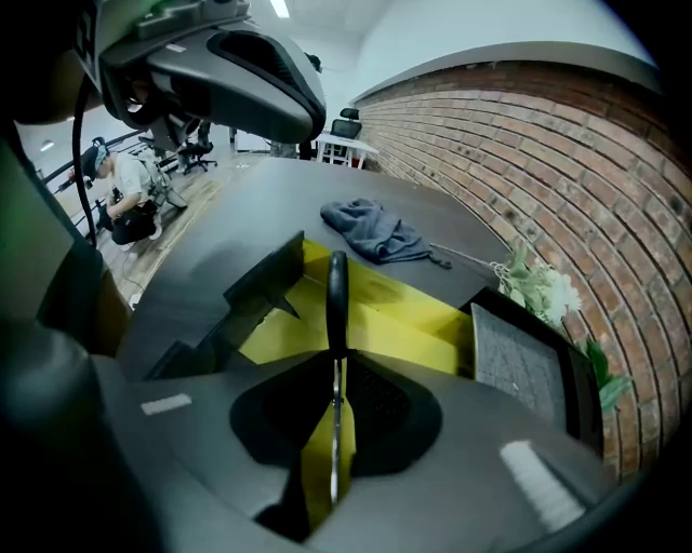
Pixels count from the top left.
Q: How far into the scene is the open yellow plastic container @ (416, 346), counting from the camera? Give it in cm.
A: 13.9 cm.
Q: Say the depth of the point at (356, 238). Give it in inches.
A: 8.7 in.
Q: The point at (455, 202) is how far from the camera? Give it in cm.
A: 58.1 cm.
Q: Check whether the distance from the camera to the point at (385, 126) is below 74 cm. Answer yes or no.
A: No.
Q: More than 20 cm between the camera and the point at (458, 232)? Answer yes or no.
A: Yes.
